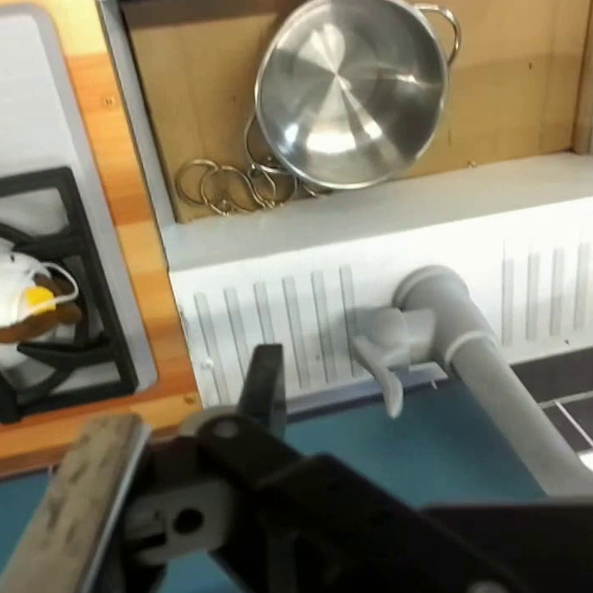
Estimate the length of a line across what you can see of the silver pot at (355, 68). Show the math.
True size ≈ 11.8 cm
Edges: (261, 64), (441, 113)
Size in the image = √((441 − 261)² + (113 − 64)²) = 187 px
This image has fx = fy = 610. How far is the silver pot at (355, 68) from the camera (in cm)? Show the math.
Depth = focal length × true size ÷ size in the image = 610 × 11.8 ÷ 187 = 38.5 cm
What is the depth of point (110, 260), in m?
0.339
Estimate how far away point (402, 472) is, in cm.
32.3
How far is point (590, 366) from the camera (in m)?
0.441
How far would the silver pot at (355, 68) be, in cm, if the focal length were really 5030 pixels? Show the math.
Depth = focal length × true size ÷ size in the image = 5030 × 11.8 ÷ 187 = 317.4 cm
